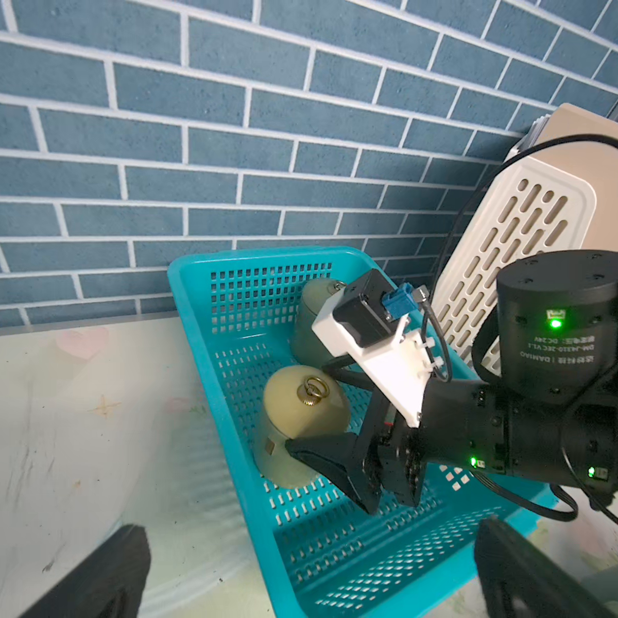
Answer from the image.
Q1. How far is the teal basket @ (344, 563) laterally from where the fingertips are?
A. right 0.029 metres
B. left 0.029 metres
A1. A

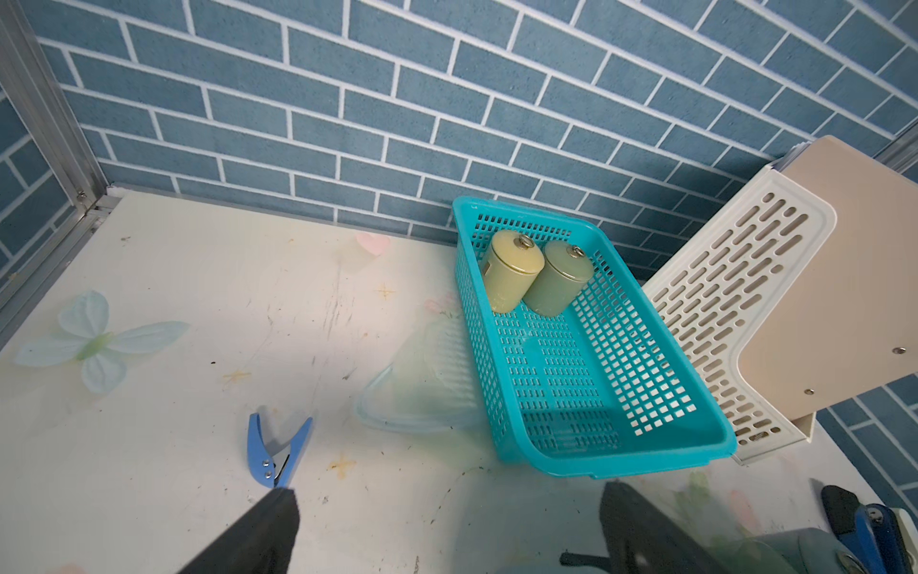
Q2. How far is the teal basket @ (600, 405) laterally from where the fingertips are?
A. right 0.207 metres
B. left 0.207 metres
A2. A

